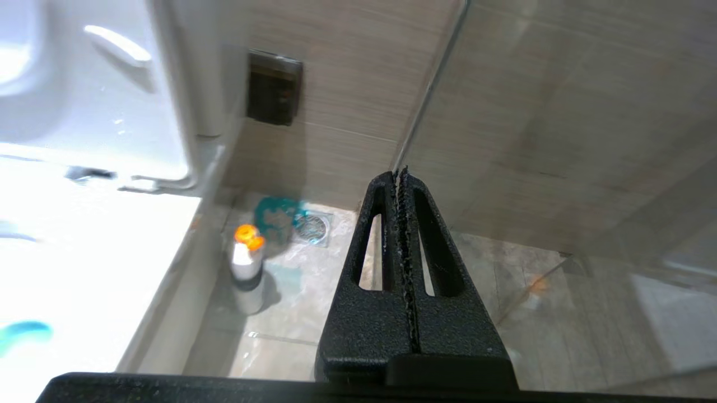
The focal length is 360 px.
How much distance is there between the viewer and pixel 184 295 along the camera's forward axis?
0.613 meters

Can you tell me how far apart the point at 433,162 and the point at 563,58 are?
1.016 ft

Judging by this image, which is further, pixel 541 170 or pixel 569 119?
pixel 541 170

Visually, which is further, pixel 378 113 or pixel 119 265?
pixel 378 113

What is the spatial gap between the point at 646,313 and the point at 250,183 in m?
1.136

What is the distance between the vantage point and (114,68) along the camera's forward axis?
0.323 m

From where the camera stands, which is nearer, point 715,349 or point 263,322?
point 263,322

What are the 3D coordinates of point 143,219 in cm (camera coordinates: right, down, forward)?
(-24.7, 1.9, 41.1)

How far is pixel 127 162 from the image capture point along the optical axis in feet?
1.298

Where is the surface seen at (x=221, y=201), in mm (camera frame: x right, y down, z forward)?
(-348, -5, 916)

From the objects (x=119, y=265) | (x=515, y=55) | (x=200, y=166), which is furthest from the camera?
(x=515, y=55)

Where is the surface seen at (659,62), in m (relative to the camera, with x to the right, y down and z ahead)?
(0.511, -0.239, 0.602)

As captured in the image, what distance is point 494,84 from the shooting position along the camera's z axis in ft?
2.131

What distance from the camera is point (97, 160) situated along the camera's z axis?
1.294 feet

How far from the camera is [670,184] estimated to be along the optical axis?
2.667 feet

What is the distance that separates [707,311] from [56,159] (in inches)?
51.11

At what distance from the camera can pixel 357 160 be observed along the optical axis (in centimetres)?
83.6

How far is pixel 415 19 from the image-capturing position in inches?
23.05

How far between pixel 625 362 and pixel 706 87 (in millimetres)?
656

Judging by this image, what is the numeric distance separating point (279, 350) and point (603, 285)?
0.914 meters

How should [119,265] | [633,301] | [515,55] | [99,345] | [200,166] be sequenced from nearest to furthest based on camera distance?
[99,345] < [119,265] < [200,166] < [515,55] < [633,301]

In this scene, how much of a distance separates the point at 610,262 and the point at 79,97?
4.149 ft

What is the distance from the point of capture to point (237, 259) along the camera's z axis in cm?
60.1
